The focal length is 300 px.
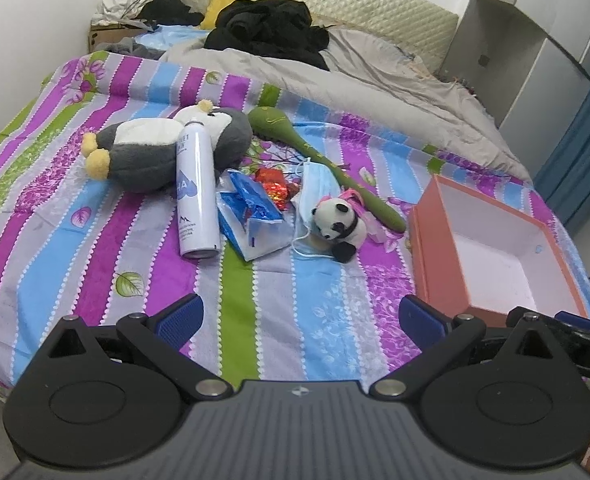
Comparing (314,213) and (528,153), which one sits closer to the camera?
(314,213)

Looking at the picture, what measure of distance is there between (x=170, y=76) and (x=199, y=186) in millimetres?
464

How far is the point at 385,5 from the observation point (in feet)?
4.741

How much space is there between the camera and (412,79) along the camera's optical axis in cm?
98.2

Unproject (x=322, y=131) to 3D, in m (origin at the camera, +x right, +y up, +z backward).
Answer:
(0.068, 0.266, -0.713)

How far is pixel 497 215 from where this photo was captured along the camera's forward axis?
1.807 ft

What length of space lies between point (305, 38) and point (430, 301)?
3.330ft

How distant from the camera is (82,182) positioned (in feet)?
1.508

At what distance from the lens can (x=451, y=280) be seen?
37.4cm

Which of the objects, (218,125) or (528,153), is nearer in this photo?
(218,125)

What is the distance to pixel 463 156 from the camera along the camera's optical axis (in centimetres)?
80.9

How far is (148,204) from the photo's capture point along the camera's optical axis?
1.524 feet

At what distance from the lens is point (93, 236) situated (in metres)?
0.391

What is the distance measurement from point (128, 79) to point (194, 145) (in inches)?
17.97

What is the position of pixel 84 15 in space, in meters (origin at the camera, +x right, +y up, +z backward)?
(-1.190, 1.225, -1.016)

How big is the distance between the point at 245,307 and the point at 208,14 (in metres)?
1.756

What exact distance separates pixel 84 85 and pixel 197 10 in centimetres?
127.9

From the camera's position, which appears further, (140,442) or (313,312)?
(313,312)

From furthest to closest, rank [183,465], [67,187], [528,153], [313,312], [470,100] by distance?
[528,153], [470,100], [67,187], [313,312], [183,465]

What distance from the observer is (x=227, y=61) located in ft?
2.344

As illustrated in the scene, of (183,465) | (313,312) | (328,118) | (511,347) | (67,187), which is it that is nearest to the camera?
(183,465)

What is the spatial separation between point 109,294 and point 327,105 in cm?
66.2

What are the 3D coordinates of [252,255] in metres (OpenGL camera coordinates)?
(-0.061, -0.023, -0.435)
